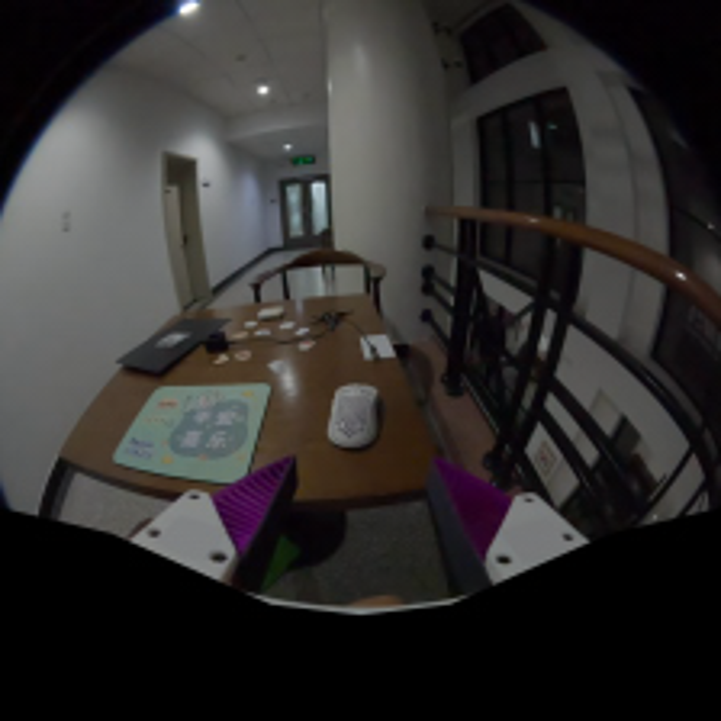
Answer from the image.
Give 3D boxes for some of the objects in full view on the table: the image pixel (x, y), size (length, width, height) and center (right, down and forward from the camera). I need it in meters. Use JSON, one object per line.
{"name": "white computer mouse", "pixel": [355, 407], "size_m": [0.090, 0.060, 0.037], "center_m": [-0.006, 0.077, 0.380]}

